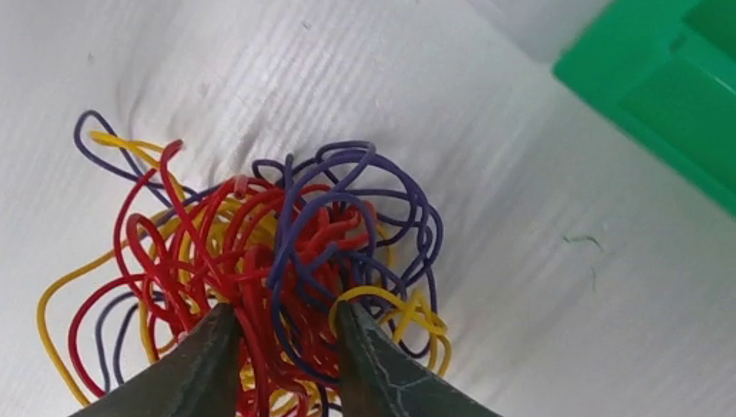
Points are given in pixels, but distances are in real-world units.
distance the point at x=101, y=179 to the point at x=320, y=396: 112 mm
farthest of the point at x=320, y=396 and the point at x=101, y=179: the point at x=101, y=179
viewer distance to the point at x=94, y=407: 80 mm
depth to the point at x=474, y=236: 191 mm
